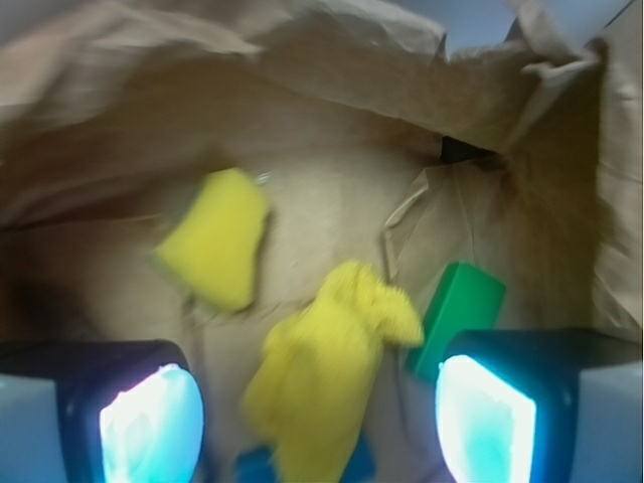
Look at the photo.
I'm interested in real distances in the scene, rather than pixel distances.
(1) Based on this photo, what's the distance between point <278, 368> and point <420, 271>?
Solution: 8.7 cm
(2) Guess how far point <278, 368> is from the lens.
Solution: 14.4 cm
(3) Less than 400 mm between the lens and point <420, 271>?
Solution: Yep
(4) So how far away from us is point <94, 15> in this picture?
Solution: 8.1 cm
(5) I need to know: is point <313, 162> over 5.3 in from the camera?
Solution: Yep
